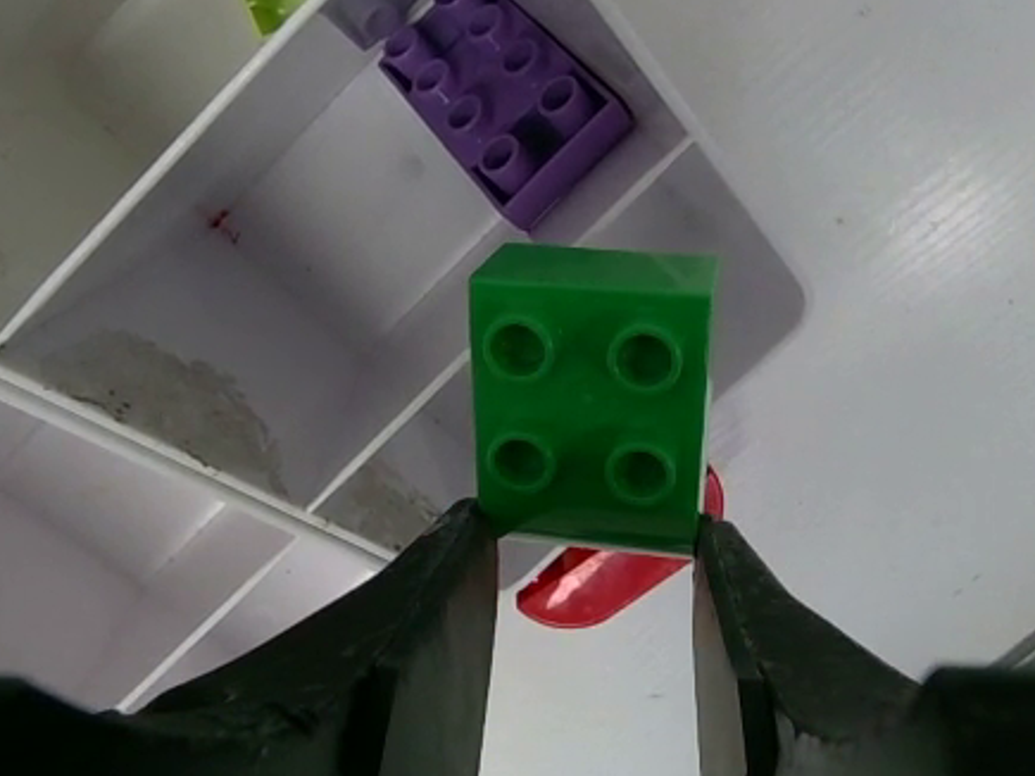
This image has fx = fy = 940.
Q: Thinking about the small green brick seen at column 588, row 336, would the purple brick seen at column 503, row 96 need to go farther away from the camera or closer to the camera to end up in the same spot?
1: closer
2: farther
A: 1
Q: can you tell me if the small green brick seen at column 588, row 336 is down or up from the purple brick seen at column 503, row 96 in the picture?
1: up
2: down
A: 2
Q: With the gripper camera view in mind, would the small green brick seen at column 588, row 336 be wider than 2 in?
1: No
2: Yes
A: 1
